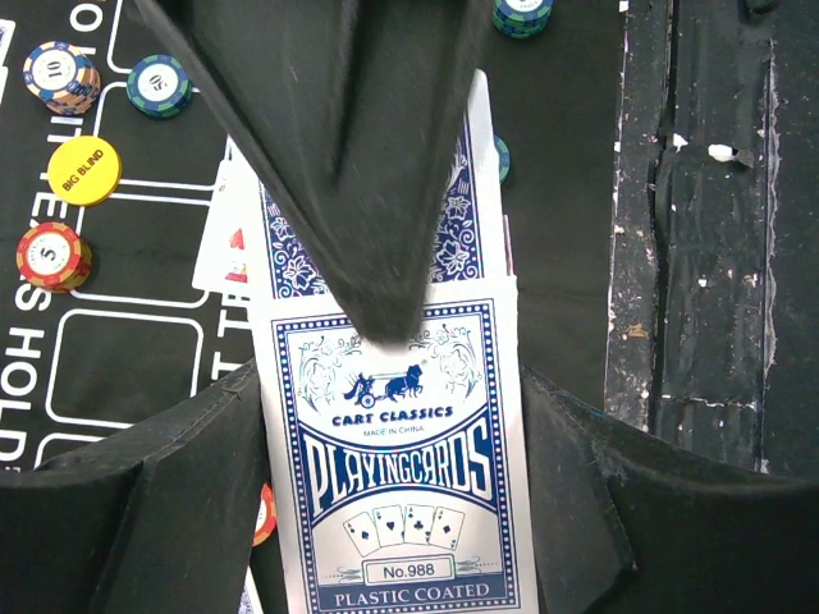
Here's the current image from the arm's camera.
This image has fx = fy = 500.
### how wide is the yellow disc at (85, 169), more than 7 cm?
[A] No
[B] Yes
A

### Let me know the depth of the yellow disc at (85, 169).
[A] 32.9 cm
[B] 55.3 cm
A

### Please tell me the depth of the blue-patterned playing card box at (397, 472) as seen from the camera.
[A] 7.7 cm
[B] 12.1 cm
B

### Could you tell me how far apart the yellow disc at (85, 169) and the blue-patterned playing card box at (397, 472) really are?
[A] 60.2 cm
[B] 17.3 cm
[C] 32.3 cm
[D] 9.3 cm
C

